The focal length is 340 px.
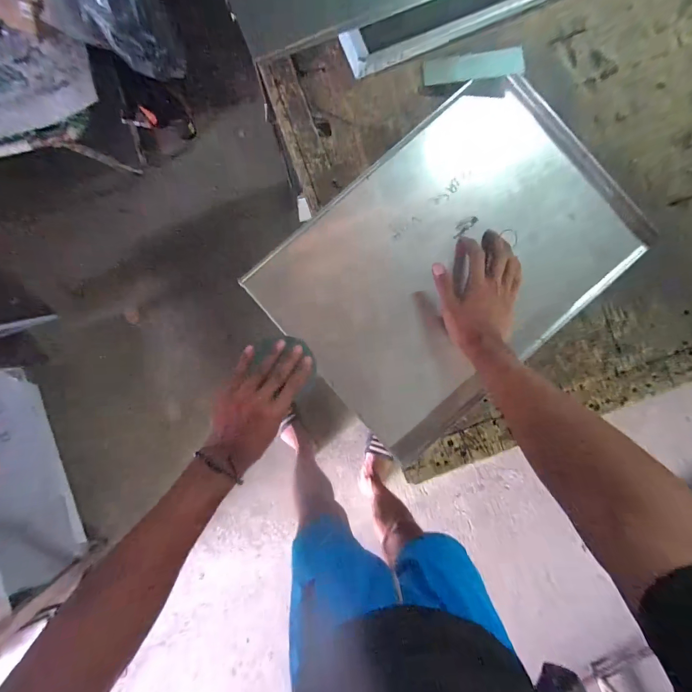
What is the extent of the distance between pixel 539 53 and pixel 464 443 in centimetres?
59.8

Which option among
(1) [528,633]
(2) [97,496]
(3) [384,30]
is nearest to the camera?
(3) [384,30]

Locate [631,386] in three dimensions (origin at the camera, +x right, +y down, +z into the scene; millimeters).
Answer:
(414, 59, 506)

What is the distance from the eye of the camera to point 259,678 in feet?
4.06

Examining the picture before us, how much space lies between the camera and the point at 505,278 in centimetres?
47.6

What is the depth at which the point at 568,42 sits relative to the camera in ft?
1.73

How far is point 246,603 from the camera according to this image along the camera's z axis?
4.139ft

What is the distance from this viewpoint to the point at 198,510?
385 millimetres

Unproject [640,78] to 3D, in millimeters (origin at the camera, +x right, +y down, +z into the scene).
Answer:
(449, -407, 539)

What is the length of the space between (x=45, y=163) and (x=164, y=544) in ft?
4.67

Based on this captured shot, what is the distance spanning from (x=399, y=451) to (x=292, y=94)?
0.54m

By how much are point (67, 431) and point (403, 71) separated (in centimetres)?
148.4

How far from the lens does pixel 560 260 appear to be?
0.52 m

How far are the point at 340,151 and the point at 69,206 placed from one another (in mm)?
1293

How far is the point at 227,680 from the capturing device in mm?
1259

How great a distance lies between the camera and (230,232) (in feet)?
5.12

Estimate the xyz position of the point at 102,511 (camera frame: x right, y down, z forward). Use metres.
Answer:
(-0.908, 0.617, 1.254)

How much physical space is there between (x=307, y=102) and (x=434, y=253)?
0.29m

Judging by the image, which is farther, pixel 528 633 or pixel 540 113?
pixel 528 633

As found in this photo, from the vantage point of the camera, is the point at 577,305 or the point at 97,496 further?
the point at 97,496

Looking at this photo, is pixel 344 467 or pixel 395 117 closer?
pixel 395 117

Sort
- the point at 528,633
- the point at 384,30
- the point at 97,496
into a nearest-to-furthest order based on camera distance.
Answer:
the point at 384,30 → the point at 528,633 → the point at 97,496

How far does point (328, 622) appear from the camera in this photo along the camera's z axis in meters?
0.49
